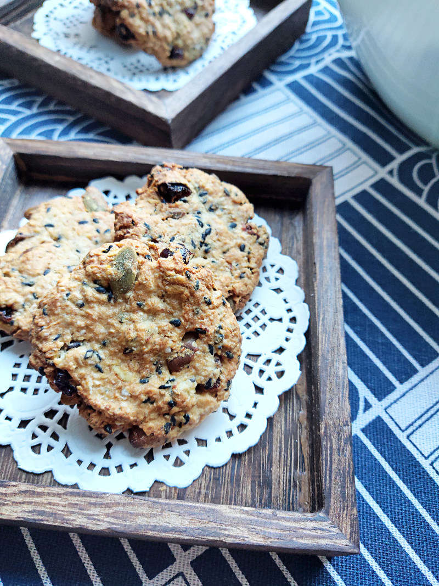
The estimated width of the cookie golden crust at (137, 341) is 6.3 centimeters.
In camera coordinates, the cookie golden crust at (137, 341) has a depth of 20.0 centimeters.
